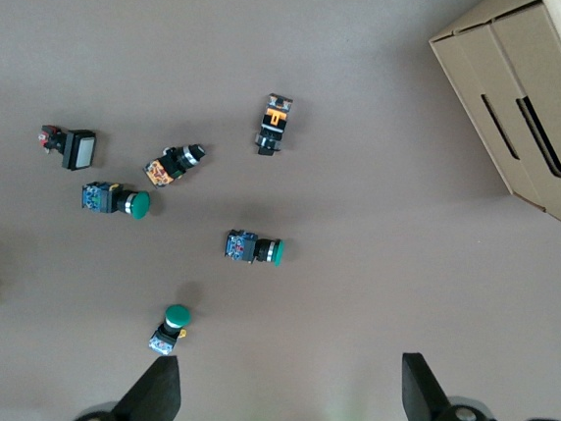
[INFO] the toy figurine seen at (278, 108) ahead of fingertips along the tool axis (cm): 32
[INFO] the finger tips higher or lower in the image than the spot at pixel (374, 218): lower
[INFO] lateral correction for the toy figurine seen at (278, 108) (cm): left by 3
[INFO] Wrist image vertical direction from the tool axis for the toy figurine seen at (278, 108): up
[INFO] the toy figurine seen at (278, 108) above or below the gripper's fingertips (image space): above
